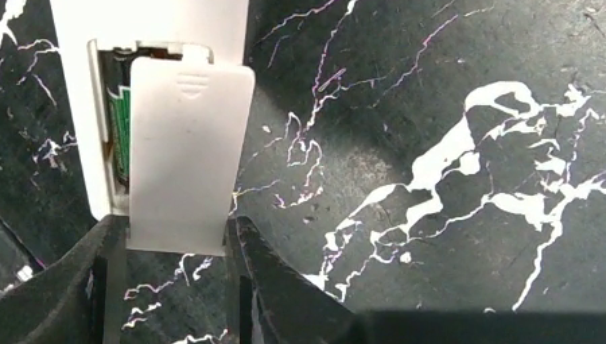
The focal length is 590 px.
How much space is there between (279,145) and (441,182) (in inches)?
2.37

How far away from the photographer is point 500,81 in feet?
0.672

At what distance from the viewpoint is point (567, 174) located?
210 millimetres

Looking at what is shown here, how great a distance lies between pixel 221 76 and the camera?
117 millimetres

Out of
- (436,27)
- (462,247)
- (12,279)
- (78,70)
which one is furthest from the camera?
(12,279)

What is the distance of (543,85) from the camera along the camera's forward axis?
203 millimetres

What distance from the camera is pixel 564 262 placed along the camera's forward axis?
0.723 ft

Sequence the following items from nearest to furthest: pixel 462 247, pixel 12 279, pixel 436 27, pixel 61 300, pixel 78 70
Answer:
pixel 61 300 < pixel 78 70 < pixel 436 27 < pixel 462 247 < pixel 12 279

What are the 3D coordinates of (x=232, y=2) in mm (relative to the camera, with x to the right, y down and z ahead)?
(-12, -29, 99)

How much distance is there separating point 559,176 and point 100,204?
6.01 inches

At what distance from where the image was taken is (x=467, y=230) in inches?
8.81

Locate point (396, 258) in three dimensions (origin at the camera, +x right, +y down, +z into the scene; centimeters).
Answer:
(3.5, 3.3, 23.4)

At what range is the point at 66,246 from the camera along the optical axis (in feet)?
0.879

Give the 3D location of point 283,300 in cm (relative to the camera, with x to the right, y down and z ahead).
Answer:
(-0.3, 1.9, 9.0)

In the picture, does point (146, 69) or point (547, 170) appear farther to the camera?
point (547, 170)

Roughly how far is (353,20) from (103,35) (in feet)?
0.399

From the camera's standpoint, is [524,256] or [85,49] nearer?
[85,49]

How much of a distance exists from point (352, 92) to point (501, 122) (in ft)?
0.166

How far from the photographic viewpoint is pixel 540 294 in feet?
0.742

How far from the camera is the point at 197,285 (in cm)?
25.9

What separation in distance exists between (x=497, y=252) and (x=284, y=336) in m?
0.169

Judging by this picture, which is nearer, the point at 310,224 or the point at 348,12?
the point at 348,12
